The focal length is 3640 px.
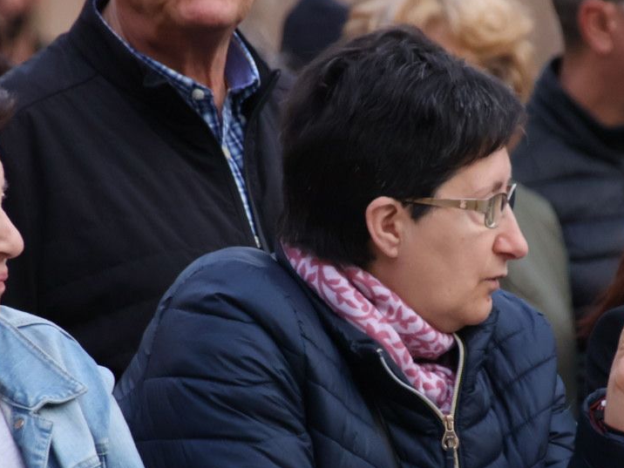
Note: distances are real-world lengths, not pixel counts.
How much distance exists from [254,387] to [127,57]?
2166 mm

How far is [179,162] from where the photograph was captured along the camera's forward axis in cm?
768

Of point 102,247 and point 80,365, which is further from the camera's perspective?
point 102,247

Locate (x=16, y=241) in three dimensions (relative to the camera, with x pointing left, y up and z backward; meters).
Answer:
(0.45, -0.01, -5.59)

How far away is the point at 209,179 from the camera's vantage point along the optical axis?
771cm

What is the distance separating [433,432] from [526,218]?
3.35 metres

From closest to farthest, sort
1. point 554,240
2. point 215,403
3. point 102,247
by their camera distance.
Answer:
point 215,403 < point 102,247 < point 554,240

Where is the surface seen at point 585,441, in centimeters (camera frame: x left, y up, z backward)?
(-43, -33, -576)

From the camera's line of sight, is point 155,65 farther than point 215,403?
Yes

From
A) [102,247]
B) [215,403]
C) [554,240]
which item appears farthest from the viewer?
[554,240]

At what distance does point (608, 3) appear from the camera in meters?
10.8

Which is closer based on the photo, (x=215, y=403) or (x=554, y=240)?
(x=215, y=403)

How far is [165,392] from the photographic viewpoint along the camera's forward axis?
19.0ft

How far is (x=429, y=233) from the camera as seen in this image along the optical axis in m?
6.01

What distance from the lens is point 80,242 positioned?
7337 millimetres

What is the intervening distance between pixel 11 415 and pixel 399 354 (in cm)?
72

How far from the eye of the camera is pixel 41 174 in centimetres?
747

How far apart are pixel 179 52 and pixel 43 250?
31.1 inches

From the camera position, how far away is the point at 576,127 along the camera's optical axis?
1002cm

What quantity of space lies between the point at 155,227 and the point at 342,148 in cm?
142

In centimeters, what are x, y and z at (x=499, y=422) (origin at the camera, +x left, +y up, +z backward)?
(-31, -31, -606)

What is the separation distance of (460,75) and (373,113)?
192mm

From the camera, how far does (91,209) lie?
739 cm
